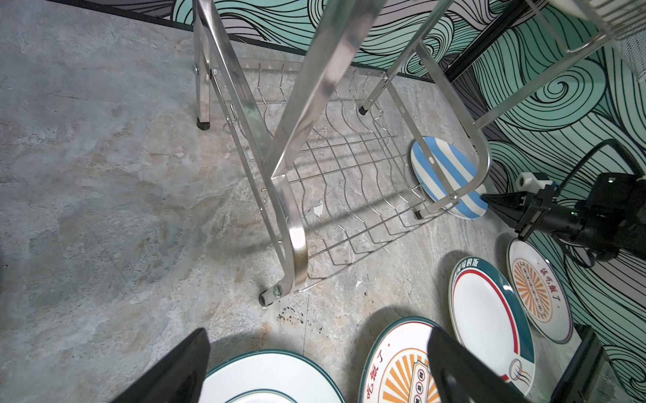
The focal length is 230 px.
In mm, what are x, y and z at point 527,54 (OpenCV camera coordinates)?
(534, -366, 580)

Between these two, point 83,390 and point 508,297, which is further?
point 508,297

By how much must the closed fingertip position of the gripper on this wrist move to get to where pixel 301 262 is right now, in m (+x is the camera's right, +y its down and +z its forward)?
(-0.010, -0.017, 0.053)

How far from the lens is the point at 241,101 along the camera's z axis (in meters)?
0.156

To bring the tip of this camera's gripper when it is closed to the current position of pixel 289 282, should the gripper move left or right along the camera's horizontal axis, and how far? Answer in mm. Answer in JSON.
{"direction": "left", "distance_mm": 20}

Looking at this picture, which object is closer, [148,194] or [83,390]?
[83,390]

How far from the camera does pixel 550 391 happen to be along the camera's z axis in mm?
408

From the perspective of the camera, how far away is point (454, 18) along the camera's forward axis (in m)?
0.569

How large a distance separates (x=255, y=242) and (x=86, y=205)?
0.542 feet

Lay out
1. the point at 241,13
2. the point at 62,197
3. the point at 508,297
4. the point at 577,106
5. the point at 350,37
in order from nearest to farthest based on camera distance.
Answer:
1. the point at 350,37
2. the point at 62,197
3. the point at 241,13
4. the point at 508,297
5. the point at 577,106

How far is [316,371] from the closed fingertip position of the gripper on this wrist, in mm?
175

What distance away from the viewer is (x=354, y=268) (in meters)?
0.323

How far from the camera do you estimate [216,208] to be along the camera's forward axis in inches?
10.69

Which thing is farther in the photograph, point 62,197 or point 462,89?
point 462,89

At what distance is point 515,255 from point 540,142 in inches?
11.73

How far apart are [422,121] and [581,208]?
0.341 m

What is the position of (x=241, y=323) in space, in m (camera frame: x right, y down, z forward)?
(-0.081, 0.115, 0.239)

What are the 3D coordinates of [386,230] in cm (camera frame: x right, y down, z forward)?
(11.3, 3.7, 37.7)

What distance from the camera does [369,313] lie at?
30.8 centimetres

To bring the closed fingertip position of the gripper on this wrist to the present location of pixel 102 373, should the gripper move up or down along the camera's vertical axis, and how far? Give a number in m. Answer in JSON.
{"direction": "down", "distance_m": 0.075}

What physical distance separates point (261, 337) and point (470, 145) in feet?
2.268

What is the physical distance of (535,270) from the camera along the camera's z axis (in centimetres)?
52.3

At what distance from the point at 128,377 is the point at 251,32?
505mm

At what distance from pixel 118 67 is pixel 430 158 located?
45.2cm

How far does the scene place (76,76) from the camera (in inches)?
10.20

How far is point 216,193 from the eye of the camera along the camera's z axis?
0.278 meters

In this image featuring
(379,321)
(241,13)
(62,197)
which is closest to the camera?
(62,197)
